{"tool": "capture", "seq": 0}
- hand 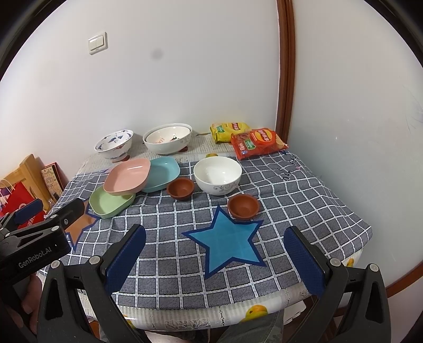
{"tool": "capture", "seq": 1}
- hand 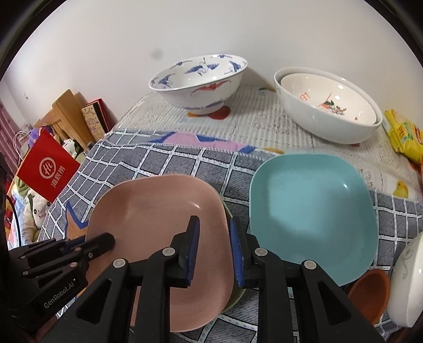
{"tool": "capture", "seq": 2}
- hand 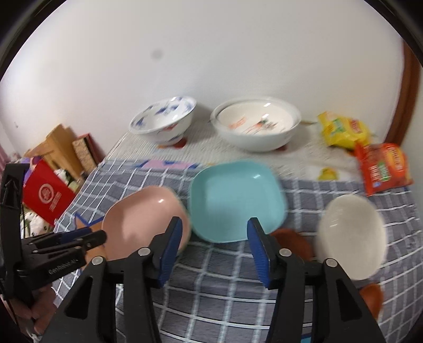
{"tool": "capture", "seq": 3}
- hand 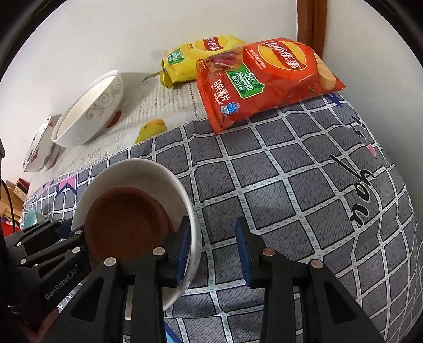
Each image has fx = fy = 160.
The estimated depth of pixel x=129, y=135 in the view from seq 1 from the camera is 288 mm.
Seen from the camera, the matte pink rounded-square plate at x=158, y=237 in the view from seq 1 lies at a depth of 151 mm.
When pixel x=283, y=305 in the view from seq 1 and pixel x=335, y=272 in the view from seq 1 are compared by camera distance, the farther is pixel x=335, y=272 in the view from seq 1.
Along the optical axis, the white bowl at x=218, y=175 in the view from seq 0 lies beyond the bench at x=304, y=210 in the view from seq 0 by 95 mm.
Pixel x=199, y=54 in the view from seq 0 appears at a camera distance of 516 mm.
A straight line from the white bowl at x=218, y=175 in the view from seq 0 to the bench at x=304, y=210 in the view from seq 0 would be 252 mm long.
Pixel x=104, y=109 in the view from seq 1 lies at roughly 531 mm from the camera.
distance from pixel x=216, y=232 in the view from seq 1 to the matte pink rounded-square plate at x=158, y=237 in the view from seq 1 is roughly 61 mm
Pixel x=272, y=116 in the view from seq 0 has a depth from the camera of 746 mm.
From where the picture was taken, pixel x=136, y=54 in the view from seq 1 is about 317 mm away.
